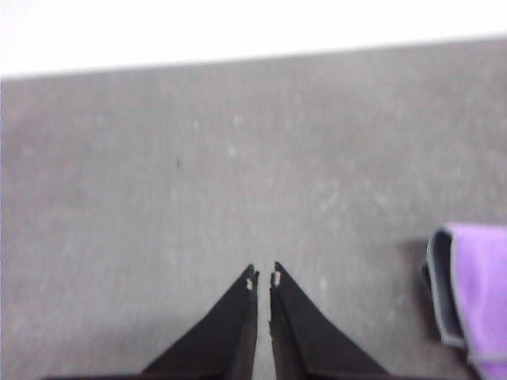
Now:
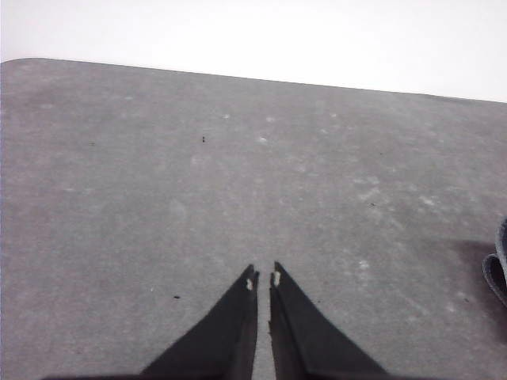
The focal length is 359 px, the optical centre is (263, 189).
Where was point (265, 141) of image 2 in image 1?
[235, 151]
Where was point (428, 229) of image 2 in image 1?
[378, 232]
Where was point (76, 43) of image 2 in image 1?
[32, 58]
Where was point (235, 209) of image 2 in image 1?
[216, 244]
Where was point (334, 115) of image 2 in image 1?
[298, 99]
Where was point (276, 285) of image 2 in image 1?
on the gripper
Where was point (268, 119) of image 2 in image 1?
[235, 119]
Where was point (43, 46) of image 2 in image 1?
[1, 66]
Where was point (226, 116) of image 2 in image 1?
[196, 124]
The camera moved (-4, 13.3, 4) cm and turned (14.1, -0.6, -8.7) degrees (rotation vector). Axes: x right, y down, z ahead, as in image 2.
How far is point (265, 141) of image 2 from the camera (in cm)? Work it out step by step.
Same point in image 1: (235, 151)
Lens distortion: small
Corrected for the turn = (235, 151) rotated by (-14.1, 0.6, 8.7) degrees = (238, 236)
Disparity in y = 236 − 141 = 95 px
Pixels from centre = 236 − 189 = 47 px
Depth = (focal length × move down − pixels from centre × move ahead) ÷ disparity = (359 × 13.3 − 47 × 4) ÷ 95 = (4774.7 − 188) ÷ 95 = 4586.7 ÷ 95 = 48.3 cm
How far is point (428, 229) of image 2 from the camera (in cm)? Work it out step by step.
Same point in image 1: (378, 232)
Lens distortion: small
Corrected for the turn = (378, 232) rotated by (-14.1, 0.6, 8.7) degrees = (375, 345)
Disparity in y = 345 − 229 = 116 px
Pixels from centre = 345 − 189 = 156 px
Depth = (focal length × move down − pixels from centre × move ahead) ÷ disparity = (359 × 13.3 − 156 × 4) ÷ 116 = (4774.7 − 624) ÷ 116 = 4150.7 ÷ 116 = 35.8 cm
